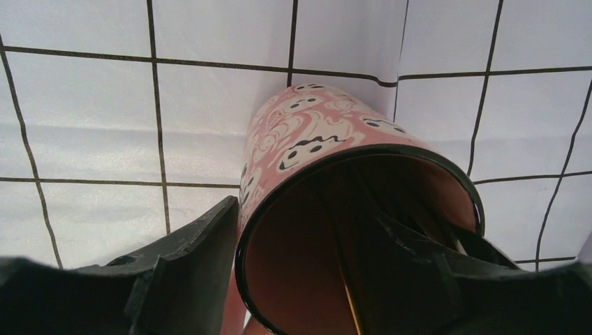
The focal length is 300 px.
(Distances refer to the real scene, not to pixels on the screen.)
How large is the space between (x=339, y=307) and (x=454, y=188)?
2.89 inches

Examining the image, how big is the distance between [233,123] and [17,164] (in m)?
0.144

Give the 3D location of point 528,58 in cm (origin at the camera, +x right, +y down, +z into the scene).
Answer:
(15.6, -7.4, 20.2)

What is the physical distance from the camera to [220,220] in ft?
0.363

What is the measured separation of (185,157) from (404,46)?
0.161 m

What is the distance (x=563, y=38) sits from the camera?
19.9 cm

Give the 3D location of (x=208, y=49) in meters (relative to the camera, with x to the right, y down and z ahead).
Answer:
(-0.054, -0.071, 0.180)

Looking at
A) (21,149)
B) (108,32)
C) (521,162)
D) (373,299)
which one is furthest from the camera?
(521,162)

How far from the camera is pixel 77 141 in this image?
19.4 centimetres

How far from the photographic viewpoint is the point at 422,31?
0.188 metres

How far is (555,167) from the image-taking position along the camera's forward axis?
0.780ft

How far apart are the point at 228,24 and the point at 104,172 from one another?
12.9 centimetres

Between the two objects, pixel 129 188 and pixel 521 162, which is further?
pixel 521 162

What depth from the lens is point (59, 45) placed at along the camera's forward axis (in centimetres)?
17.2

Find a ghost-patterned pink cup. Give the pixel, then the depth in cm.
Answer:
(300,139), 11.8 cm

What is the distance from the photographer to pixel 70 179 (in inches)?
7.99

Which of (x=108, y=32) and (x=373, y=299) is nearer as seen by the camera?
(x=373, y=299)

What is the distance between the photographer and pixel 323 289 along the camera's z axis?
14.2cm
